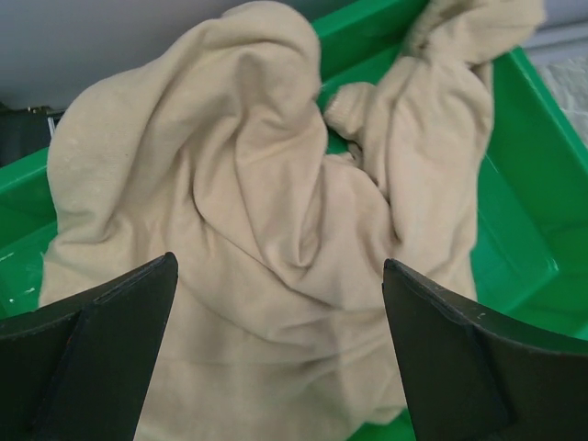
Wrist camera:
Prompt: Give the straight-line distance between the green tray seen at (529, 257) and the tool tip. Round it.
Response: 22 centimeters

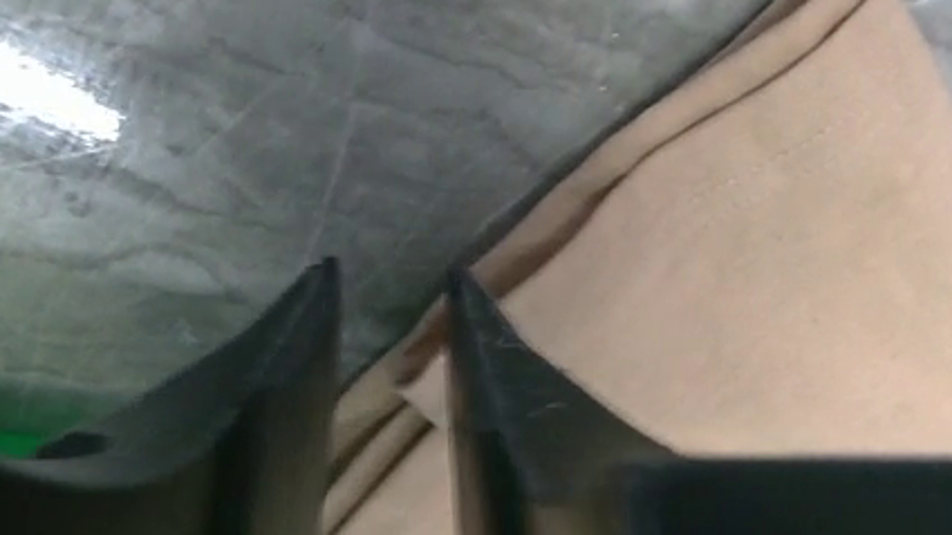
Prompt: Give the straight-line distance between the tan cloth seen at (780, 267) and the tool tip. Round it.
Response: 9 centimeters

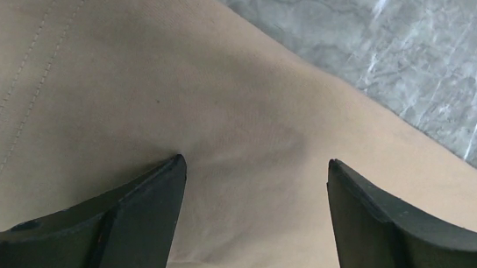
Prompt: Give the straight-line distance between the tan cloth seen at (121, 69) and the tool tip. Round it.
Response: 7 centimeters

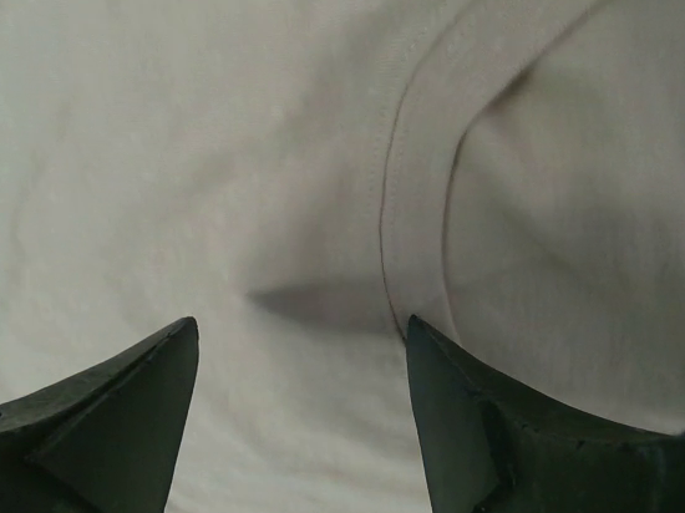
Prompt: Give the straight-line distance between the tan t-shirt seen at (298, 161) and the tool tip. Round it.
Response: 5 centimeters

